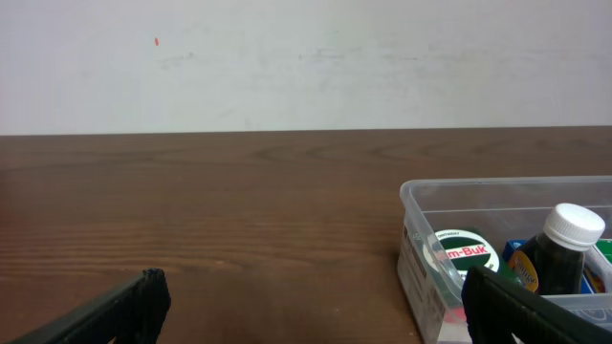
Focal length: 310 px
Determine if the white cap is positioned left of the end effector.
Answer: no
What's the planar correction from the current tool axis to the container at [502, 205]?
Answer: right by 188 millimeters, then down by 88 millimeters
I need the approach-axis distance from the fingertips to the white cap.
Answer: 98 millimeters
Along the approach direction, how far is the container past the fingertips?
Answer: 183 millimeters
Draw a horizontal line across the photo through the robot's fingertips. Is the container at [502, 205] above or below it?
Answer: above
